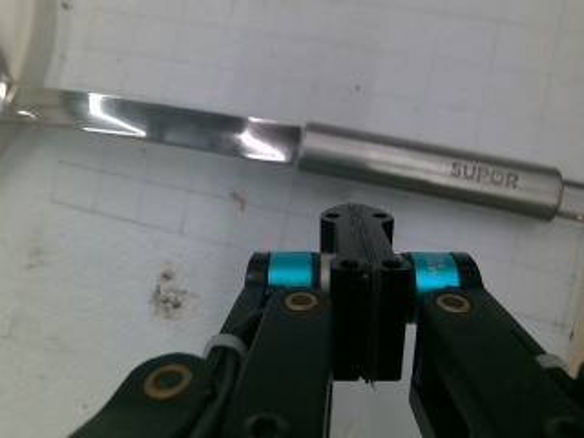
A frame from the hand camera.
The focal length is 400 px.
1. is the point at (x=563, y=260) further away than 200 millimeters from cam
no
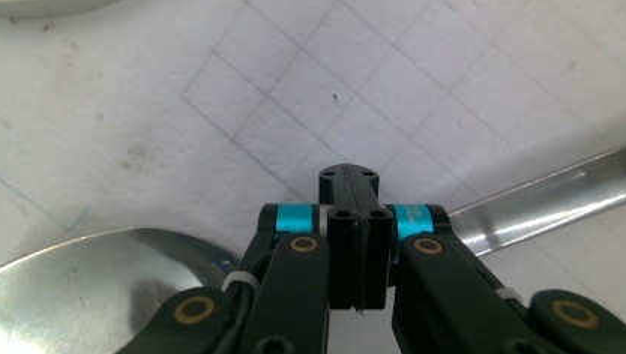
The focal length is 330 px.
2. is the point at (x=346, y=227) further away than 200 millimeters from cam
no
